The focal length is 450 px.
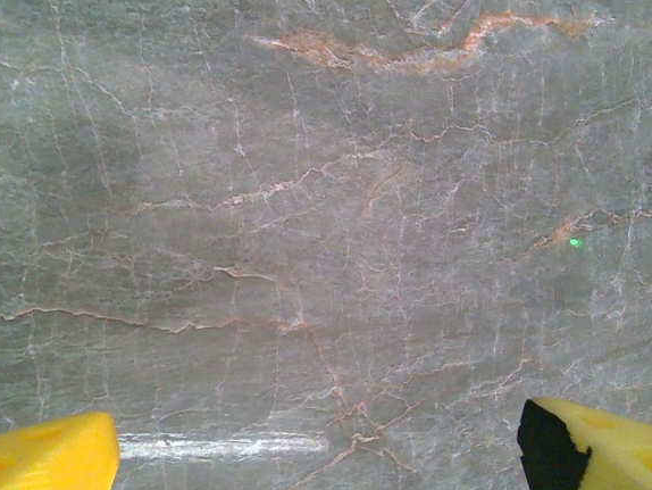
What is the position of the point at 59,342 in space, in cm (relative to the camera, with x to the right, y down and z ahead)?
(-8.4, 3.1, 13.6)

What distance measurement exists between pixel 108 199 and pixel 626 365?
321 millimetres

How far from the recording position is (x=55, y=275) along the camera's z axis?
0.132 meters

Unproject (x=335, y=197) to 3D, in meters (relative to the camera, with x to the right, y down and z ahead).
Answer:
(0.004, -0.018, 0.173)

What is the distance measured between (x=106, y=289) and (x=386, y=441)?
14.3 centimetres

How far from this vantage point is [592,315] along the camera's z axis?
10.49 inches

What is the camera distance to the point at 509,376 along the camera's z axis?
0.240 meters

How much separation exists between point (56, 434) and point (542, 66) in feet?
0.767

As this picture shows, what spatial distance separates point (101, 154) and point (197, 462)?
115 mm

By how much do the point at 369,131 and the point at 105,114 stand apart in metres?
0.094

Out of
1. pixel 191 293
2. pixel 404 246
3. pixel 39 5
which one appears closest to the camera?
pixel 39 5

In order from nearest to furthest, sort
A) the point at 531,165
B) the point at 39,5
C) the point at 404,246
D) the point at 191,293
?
the point at 39,5 → the point at 191,293 → the point at 404,246 → the point at 531,165

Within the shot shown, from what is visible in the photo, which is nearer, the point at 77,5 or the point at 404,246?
the point at 77,5

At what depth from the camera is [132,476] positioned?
15.3 centimetres

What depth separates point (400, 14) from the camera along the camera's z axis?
0.568 ft

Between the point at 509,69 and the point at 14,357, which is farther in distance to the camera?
the point at 509,69

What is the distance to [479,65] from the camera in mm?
195

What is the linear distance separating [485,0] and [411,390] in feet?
0.571

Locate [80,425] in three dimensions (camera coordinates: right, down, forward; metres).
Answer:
(-0.046, 0.034, 0.080)

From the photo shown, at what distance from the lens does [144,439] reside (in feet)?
0.503

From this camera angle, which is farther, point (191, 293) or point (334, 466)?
point (334, 466)

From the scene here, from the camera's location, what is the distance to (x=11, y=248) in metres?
0.126

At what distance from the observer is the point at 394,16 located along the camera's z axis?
0.565ft
